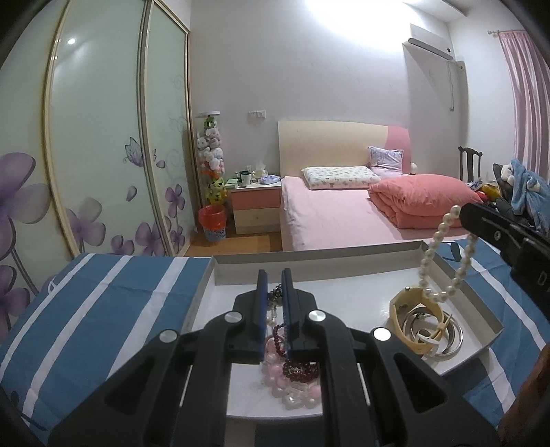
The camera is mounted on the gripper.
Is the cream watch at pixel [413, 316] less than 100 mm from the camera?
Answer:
no
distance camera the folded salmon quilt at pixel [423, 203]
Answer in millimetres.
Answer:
approximately 910 mm
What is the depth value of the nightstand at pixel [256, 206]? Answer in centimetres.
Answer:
approximately 187.1 cm
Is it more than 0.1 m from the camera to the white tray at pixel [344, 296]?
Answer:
yes
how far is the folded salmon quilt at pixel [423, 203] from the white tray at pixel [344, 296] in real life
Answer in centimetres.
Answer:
approximately 98.9 cm
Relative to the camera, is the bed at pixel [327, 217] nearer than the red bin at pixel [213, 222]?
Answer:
yes
